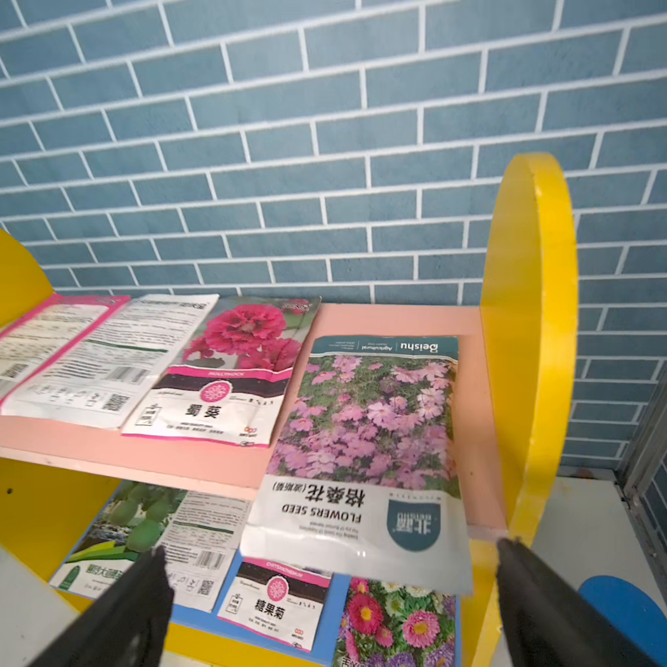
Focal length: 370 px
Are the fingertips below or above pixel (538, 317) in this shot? Below.
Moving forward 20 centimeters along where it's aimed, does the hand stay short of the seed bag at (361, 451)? Nope.
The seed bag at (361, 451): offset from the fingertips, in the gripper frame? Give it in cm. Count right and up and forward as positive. [2.2, -6.9, 11.7]
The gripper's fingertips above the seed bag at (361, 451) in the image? Nope.
